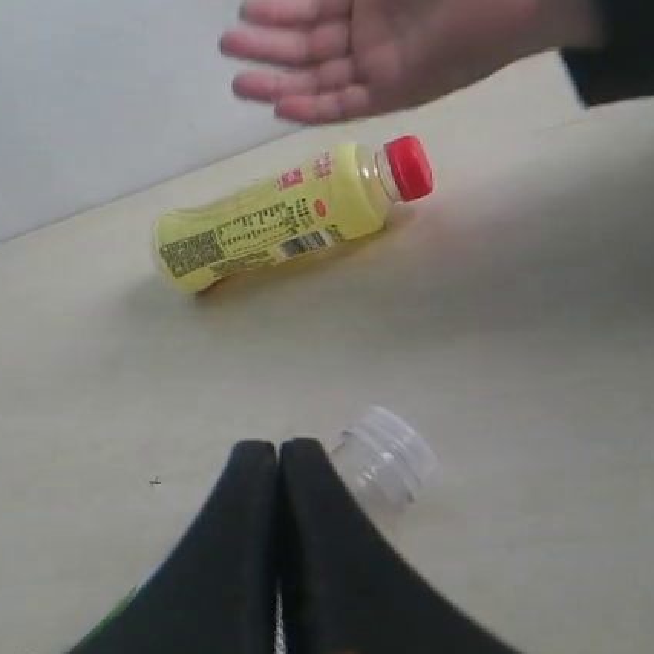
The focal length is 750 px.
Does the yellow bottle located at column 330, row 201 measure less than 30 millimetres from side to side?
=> no
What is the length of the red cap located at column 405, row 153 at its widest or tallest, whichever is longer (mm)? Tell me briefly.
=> 41 millimetres, roughly.
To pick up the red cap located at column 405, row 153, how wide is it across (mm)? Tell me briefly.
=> Approximately 26 millimetres.
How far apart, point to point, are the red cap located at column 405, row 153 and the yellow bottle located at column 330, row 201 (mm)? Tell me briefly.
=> roughly 57 millimetres
